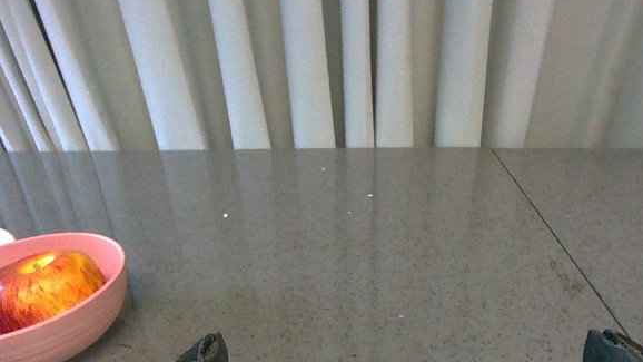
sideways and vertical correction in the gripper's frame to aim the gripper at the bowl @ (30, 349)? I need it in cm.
It's 21.2cm left and 12.5cm down.

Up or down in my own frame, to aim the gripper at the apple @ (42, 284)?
Shift down.

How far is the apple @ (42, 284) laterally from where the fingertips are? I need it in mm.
It's 228mm left.

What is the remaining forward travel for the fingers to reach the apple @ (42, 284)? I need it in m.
Around 0.175m to go.

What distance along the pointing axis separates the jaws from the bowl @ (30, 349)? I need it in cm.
Something like 12.7cm.

